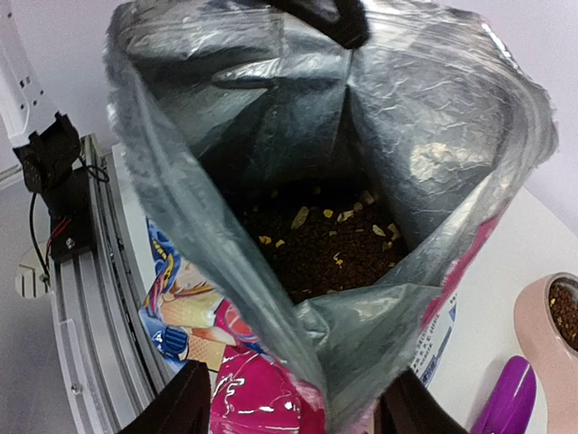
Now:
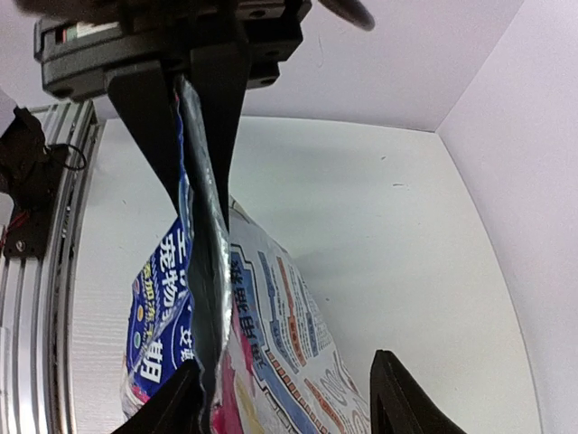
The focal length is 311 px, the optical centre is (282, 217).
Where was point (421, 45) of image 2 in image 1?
hidden
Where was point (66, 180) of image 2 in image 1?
[95, 188]
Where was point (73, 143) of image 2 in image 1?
[92, 164]
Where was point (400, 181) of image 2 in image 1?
hidden
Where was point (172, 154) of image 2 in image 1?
moved
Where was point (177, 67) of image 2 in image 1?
moved
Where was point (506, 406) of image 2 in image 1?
[541, 230]
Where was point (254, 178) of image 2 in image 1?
hidden
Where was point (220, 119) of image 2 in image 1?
moved
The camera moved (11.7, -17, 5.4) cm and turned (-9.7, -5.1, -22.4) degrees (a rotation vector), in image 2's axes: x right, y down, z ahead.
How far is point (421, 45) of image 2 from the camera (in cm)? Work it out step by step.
Same point in image 1: hidden, so can't triangulate
Estimated depth: about 46.6 cm
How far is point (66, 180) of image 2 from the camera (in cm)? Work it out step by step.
Same point in image 1: (95, 188)
Lens distortion: too large to triangulate
Estimated depth: about 39.4 cm
